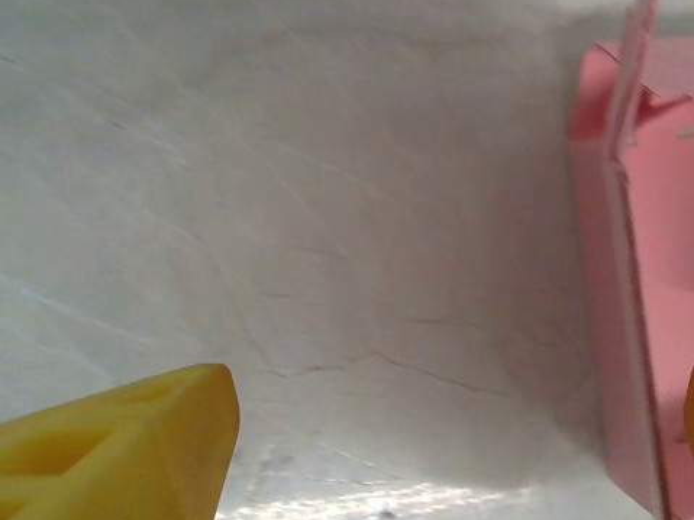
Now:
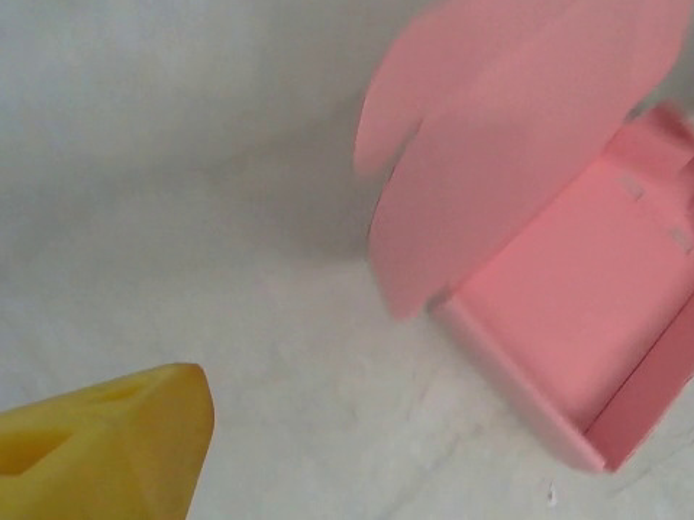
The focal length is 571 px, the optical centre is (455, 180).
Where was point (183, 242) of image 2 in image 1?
[384, 132]
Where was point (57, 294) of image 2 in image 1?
[228, 154]
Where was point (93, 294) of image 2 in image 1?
[271, 167]
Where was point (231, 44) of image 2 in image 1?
out of view
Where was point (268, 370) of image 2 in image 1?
[444, 315]
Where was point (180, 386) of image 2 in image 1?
on the gripper
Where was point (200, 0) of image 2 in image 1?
out of view
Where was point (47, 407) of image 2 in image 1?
on the gripper
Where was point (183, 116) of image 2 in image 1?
out of view
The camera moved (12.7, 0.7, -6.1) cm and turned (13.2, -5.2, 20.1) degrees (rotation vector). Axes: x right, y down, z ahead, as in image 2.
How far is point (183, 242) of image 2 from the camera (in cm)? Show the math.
Match in image 1: (384, 132)
Lens distortion: small
Corrected for the turn = (384, 132) rotated by (-13.2, 5.2, -20.1) degrees = (446, 280)
Disparity in x = 446 − 183 = 263 px
Pixels from centre = 446 − 455 = -9 px
Depth = (focal length × move right − pixels from centre × move ahead) / disparity = (571 × 12.7 − (-9) × (-6.1)) / 263 = (7251.7 − 54.9) / 263 = 7196.8 / 263 = 27.4 cm
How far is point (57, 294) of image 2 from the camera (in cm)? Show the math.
Match in image 1: (228, 154)
Lens distortion: small
Corrected for the turn = (228, 154) rotated by (-13.2, 5.2, -20.1) degrees = (307, 354)
Disparity in x = 307 − 57 = 250 px
Pixels from centre = 307 − 455 = -148 px
Depth = (focal length × move right − pixels from centre × move ahead) / disparity = (571 × 12.7 − (-148) × (-6.1)) / 250 = (7251.7 − 902.8) / 250 = 6348.9 / 250 = 25.4 cm
